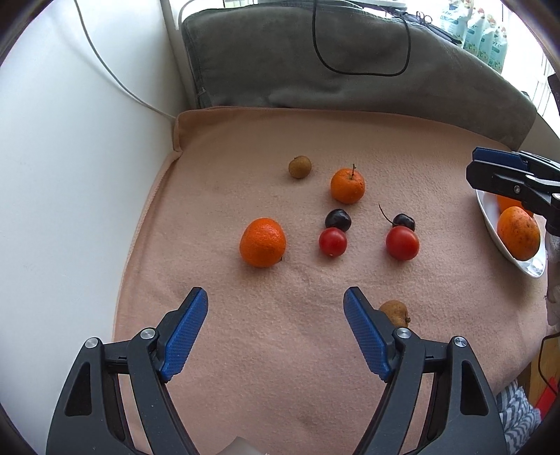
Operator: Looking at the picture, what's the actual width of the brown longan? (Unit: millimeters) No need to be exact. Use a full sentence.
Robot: The width of the brown longan is 29 mm.
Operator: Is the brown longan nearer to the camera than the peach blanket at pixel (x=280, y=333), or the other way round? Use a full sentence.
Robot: Of the two, the peach blanket and the brown longan, the one nearest the camera is the peach blanket.
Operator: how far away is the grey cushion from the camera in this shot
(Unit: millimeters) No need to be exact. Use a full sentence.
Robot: The depth of the grey cushion is 257 mm.
